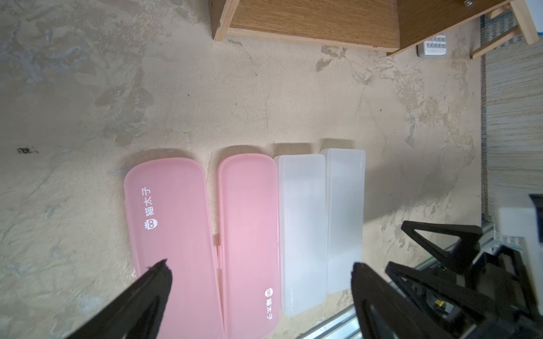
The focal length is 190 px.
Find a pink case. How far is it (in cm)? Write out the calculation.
Location: (247, 172)
Opposite edges: (219, 247), (279, 245)
Size in the image = √((279 − 219)² + (247 − 245)²) = 60 px
Real size ≈ 7.7 cm
Distance = focal length × real size ÷ size in the image = 190 × 7.7 ÷ 60 = 24.4 cm
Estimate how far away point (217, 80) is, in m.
0.222
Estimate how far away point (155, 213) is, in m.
0.183
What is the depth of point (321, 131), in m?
0.286
